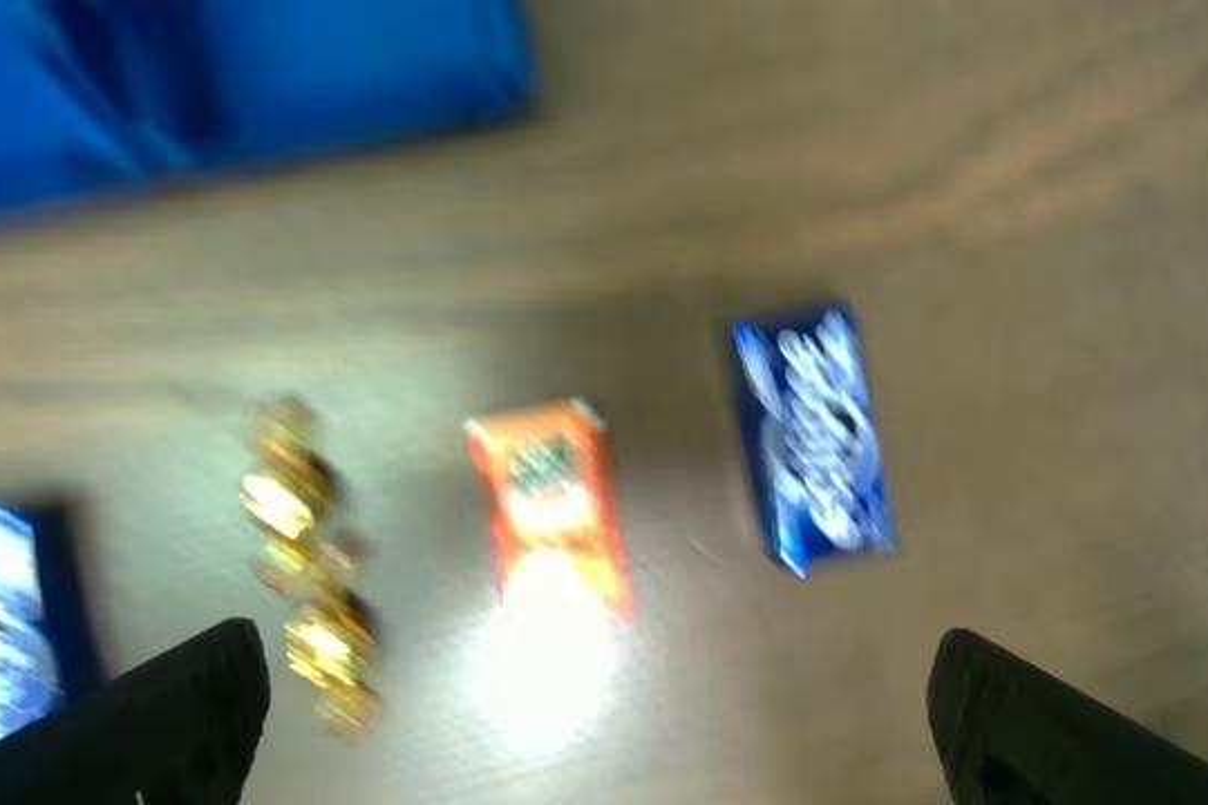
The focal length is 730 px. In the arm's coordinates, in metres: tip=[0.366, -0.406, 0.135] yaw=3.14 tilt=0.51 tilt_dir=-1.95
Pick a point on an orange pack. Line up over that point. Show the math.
Orange pack: at (546, 504)
Going straight down, the gripper lands at: (525, 528)
Gap right in the picture ≈ 0.006 m
Gap up in the picture ≈ 0.007 m
Picture right, in the arm's axes = (cos(yaw), sin(yaw)) = (cos(3.14), sin(3.14)) = (-1.000, 0.002)
Picture up, in the arm's axes = (-sin(yaw), cos(yaw)) = (-0.002, -1.000)
Move = gap right * picture right + gap up * picture up = 0.006 * (-1.000, 0.002) + 0.007 * (-0.002, -1.000) = (-0.006, -0.007) m
New position = tip + move = (0.366, -0.406) + (-0.006, -0.007) = (0.360, -0.413) m
Distance to move = sqrt((-0.006)^2 + (-0.007)^2) = 0.009 m
Lined up already (within 0.02 m)? 0.009 < 0.02, so yes
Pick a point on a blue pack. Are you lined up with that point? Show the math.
Blue pack: at (815, 437)
Going straight down, the gripper lands at: (525, 528)
Gap right in the picture ≈ 0.082 m
Gap up in the picture ≈ 0.027 m
Picture right, in the arm's axes = (cos(yaw), sin(yaw)) = (cos(3.14), sin(3.14)) = (-1.000, 0.002)
Picture up, in the arm's axes = (-sin(yaw), cos(yaw)) = (-0.002, -1.000)
Move = gap right * picture right + gap up * picture up = 0.082 * (-1.000, 0.002) + 0.027 * (-0.002, -1.000) = (-0.082, -0.027) m
New position = tip + move = (0.366, -0.406) + (-0.082, -0.027) = (0.284, -0.433) m
Distance to move = sqrt((-0.082)^2 + (-0.027)^2) = 0.086 m
Lined up (within 0.02 m)? 0.086 >= 0.02, so no
